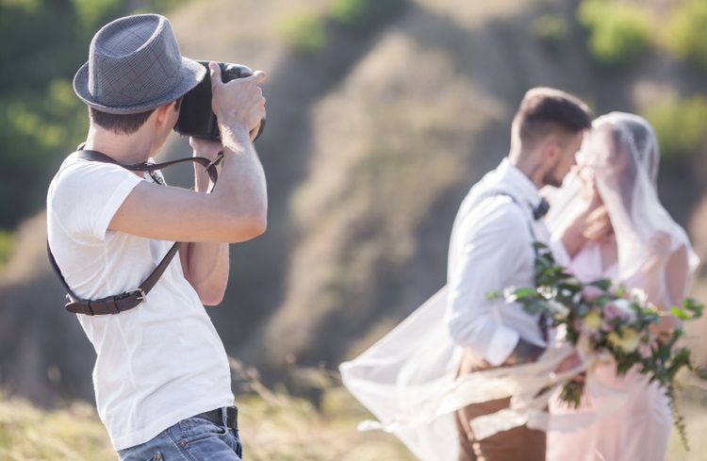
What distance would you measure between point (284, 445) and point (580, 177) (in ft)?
5.69

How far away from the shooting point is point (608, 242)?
490cm

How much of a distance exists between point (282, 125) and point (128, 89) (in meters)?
26.5

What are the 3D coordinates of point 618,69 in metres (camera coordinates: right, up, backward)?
(7.17, 4.36, -31.00)

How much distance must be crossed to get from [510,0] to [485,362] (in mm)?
28428

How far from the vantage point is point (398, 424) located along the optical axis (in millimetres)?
4668

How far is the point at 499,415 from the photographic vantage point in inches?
163

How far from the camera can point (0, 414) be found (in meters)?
5.09

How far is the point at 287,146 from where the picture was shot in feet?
94.2

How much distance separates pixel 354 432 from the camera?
7062 mm

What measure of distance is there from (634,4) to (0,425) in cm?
2987

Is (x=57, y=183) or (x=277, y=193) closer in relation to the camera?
(x=57, y=183)

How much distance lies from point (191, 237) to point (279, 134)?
26.5 meters

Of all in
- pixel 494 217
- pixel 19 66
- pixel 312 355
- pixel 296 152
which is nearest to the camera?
pixel 494 217

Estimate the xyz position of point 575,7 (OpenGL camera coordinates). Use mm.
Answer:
(6347, 6387, -32781)

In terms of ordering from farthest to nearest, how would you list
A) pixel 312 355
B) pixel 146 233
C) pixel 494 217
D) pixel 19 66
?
pixel 19 66
pixel 312 355
pixel 494 217
pixel 146 233

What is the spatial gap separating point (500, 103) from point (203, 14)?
8800mm

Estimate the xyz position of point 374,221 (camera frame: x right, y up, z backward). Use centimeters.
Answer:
(48, 21, -2600)

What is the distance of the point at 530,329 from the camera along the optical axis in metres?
4.30

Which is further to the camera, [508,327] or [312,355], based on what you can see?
[312,355]

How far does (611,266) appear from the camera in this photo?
4.86m

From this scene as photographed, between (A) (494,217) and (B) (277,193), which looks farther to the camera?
(B) (277,193)

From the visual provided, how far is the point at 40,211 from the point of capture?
31312mm
